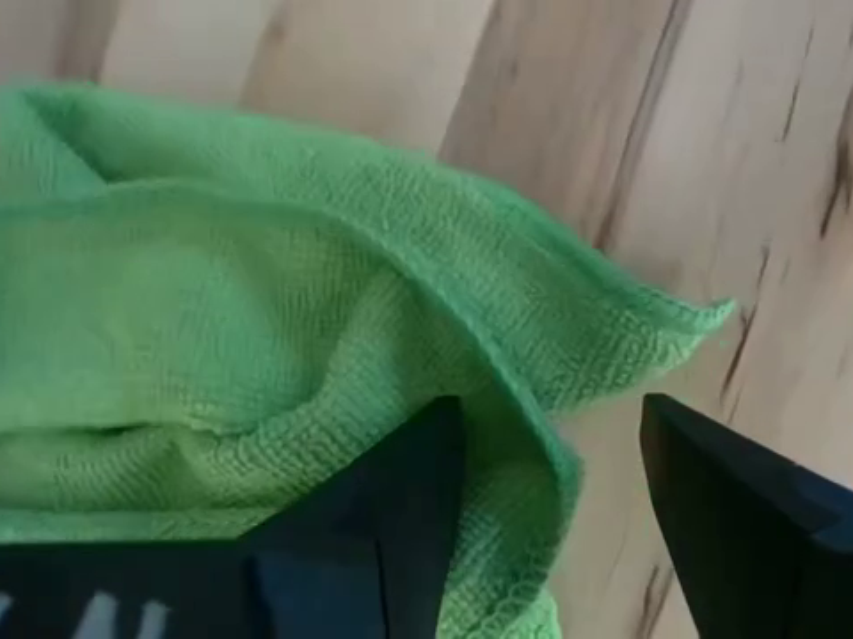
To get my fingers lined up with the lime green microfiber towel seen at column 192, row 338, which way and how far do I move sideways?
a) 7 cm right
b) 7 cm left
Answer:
b) 7 cm left
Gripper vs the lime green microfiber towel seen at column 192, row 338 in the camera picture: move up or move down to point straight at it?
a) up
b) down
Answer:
a) up
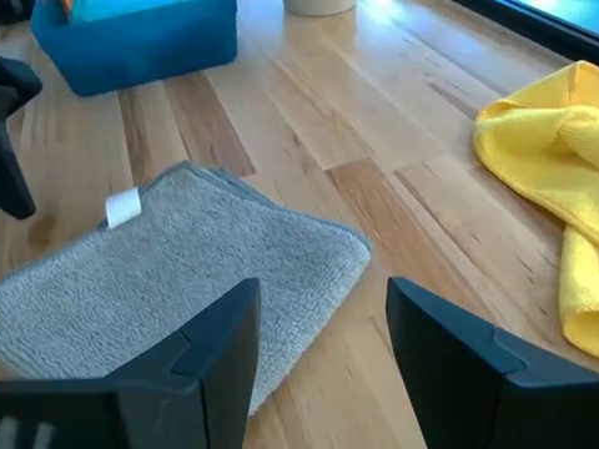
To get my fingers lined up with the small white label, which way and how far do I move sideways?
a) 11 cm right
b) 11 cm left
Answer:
b) 11 cm left
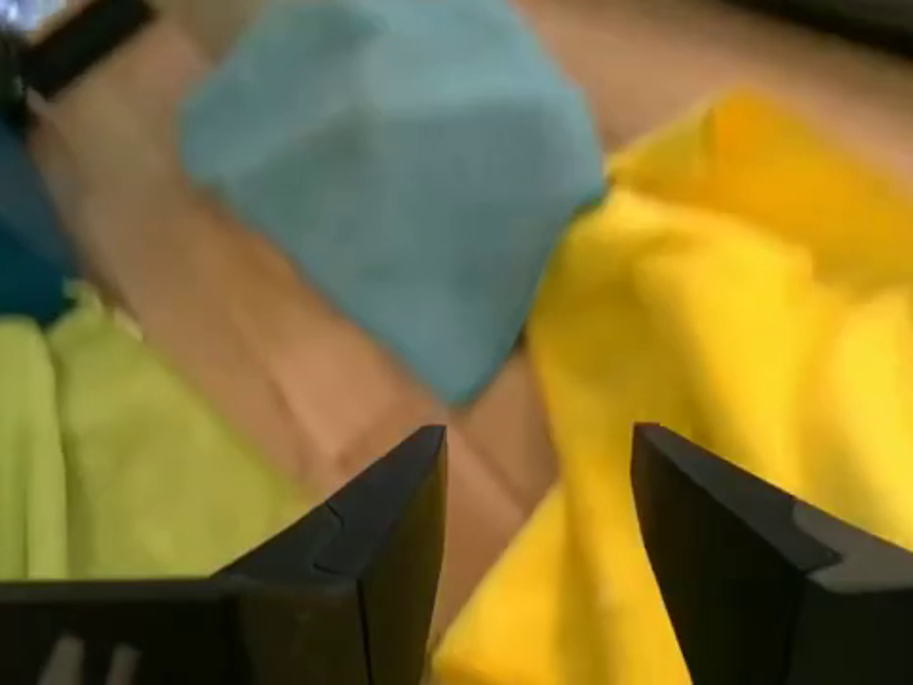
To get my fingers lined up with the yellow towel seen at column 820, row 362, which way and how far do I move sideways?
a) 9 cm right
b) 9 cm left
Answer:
a) 9 cm right
